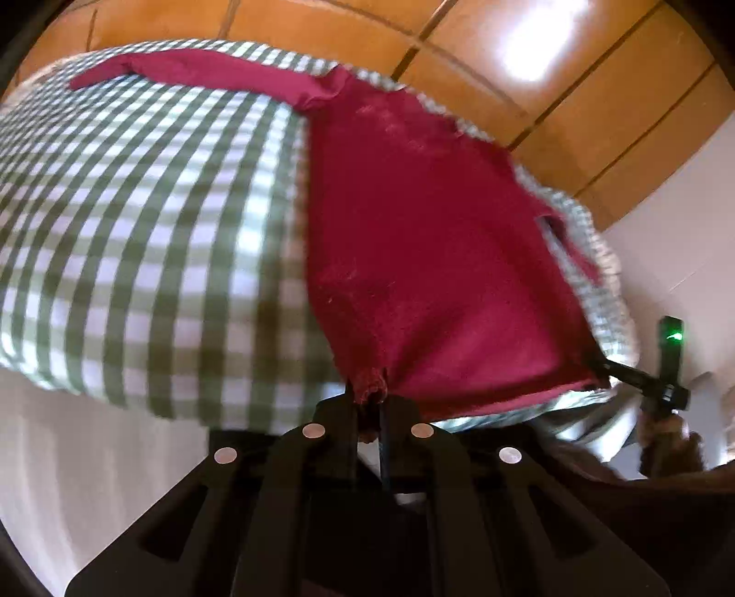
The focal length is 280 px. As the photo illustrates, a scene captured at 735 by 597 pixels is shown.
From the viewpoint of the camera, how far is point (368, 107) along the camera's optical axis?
11.96 inches

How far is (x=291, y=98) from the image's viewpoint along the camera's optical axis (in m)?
0.260

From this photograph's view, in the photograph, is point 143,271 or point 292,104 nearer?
point 143,271

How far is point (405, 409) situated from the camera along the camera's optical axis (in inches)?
3.41

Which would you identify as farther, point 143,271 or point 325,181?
point 325,181

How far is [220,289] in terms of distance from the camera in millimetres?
145

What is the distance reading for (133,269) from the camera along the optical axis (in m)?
0.124

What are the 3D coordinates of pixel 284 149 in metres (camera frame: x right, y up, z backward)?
(-0.074, 0.138, -0.216)

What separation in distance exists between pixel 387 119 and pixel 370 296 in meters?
0.266

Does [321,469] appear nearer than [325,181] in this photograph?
Yes

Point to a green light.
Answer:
(675, 336)

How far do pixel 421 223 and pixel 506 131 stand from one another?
70.8 centimetres

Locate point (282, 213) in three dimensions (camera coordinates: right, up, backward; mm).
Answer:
(-60, 64, -184)

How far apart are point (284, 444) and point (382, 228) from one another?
0.169 m

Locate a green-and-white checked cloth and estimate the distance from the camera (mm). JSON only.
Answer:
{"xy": [152, 239], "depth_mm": 136}

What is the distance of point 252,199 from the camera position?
0.178m

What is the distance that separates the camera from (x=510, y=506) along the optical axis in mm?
44

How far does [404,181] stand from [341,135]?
3.21 inches

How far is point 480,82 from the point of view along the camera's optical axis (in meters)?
0.514
